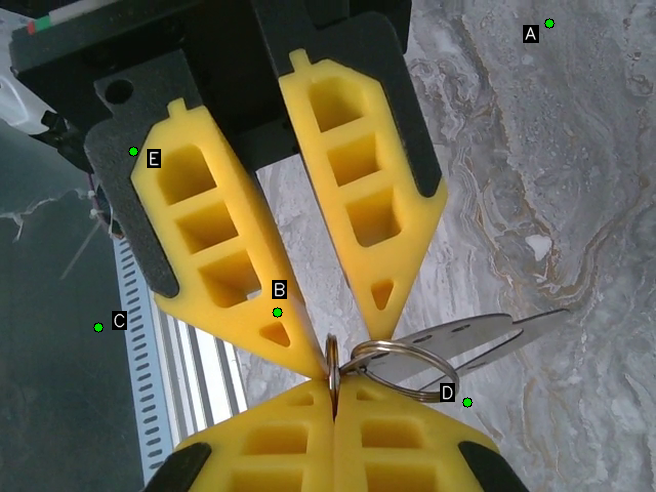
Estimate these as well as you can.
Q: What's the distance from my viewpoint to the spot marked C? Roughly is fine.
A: 0.46 meters
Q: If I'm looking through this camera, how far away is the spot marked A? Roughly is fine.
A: 0.37 meters
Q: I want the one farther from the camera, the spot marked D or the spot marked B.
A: The spot marked D
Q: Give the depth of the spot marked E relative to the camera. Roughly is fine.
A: 0.08 meters
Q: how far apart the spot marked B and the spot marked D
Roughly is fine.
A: 0.28 meters
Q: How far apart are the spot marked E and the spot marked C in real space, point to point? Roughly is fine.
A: 0.46 meters
